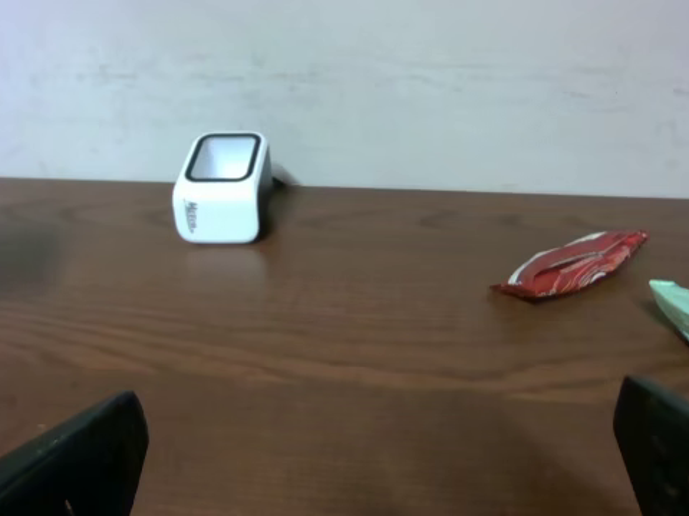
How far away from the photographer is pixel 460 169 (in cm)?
58.9

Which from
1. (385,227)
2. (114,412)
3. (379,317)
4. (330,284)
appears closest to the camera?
(114,412)

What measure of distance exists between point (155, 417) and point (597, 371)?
0.30m

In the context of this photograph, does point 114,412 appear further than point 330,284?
No

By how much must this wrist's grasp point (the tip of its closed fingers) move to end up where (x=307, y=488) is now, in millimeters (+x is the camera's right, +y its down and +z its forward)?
(-25, 93, 164)

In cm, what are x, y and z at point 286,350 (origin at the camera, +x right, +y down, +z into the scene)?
(-4.3, 7.0, 35.6)

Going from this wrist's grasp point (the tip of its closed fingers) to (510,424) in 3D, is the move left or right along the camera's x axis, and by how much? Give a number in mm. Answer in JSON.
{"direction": "right", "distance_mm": 99}

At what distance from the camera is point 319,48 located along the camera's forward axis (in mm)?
538

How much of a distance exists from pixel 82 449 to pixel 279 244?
16.58 inches

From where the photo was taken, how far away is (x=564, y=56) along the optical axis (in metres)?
0.50

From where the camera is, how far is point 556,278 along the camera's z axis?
0.39 metres

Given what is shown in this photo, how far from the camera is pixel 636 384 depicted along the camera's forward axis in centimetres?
8.5

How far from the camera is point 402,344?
1.160ft

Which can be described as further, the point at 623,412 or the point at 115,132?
the point at 115,132

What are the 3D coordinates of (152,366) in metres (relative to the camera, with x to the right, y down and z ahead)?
(-0.140, 0.079, 0.349)

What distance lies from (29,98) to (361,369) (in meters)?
0.59

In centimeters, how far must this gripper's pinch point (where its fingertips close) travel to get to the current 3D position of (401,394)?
22.7

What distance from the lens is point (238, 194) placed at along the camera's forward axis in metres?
0.47

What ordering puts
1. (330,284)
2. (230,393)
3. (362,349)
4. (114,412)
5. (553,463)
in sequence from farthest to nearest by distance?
(330,284) → (362,349) → (230,393) → (553,463) → (114,412)

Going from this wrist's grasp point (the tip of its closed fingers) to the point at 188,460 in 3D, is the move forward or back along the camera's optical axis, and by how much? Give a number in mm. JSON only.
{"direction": "forward", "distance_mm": 184}

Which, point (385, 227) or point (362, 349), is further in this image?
point (385, 227)

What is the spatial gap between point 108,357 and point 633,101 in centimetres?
59.2

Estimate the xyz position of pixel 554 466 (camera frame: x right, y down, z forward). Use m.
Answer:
(0.120, 0.119, 0.259)

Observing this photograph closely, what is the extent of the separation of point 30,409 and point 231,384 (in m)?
0.13

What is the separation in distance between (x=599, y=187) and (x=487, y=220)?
17.2 centimetres

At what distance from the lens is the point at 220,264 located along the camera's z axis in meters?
0.47

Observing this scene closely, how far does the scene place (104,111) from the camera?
0.62m
